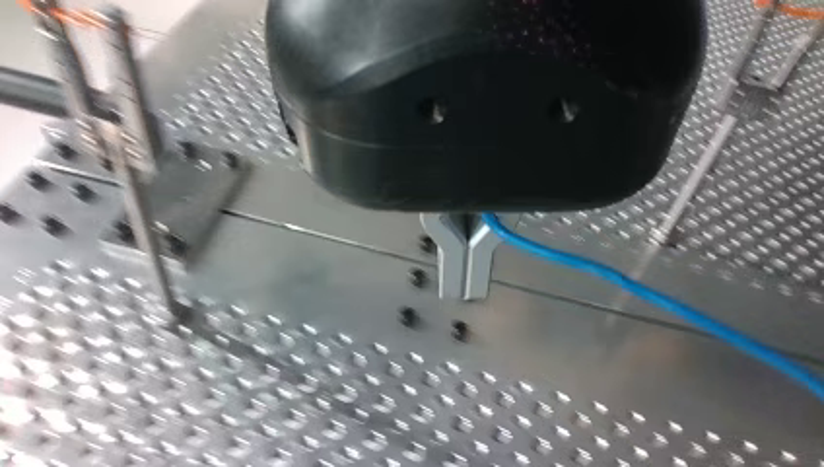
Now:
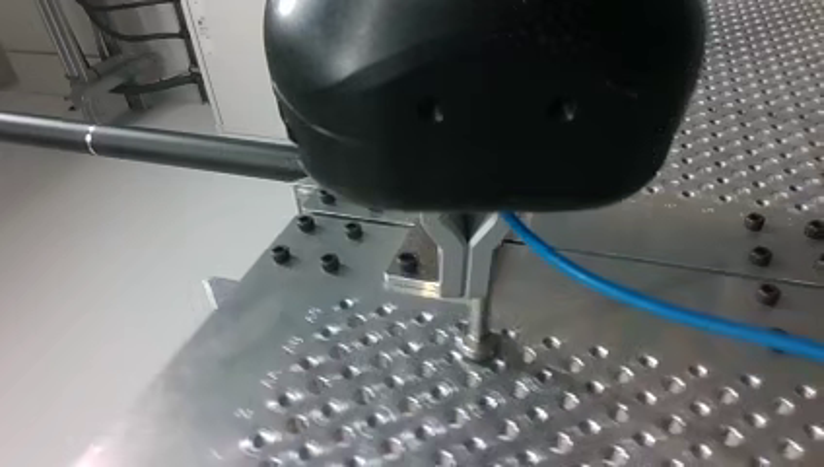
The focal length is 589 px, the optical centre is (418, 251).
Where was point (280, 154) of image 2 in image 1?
[39, 87]
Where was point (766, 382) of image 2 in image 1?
[388, 345]
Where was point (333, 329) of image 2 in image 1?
[41, 291]
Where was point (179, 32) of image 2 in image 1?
out of view
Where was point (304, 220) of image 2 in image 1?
[34, 177]
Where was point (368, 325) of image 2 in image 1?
[75, 289]
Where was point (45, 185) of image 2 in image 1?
out of view
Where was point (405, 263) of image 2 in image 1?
[118, 231]
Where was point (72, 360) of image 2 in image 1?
out of view
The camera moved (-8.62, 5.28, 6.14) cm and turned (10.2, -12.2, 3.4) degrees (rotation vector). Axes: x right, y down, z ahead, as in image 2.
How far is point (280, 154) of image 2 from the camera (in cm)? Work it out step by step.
Match in image 1: (39, 87)
Lens distortion: small
Corrected for the turn = (39, 87) rotated by (-10.2, 12.2, -3.4) degrees = (200, 223)
Parallax in x = 200 - 280 = -80 px
Pixels from centre = 200 - 418 = -218 px
Depth = (focal length × move right - pixels from centre × move ahead) / parallax = (589 × (-8.62) - (-218) × 6.14) / (-80) = (-5077.18 - (-1338.52)) / (-80) = -3738.66 / (-80) = 46.7 cm
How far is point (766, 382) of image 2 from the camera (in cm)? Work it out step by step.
Match in image 1: (388, 345)
Lens distortion: small
Corrected for the turn = (388, 345) rotated by (-10.2, 12.2, -3.4) degrees = (525, 457)
Parallax in x = 525 - 766 = -241 px
Pixels from centre = 525 - 418 = 107 px
Depth = (focal length × move right - pixels from centre × move ahead) / parallax = (589 × (-8.62) - 107 × 6.14) / (-241) = (-5077.18 - 656.98) / (-241) = -5734.16 / (-241) = 23.8 cm
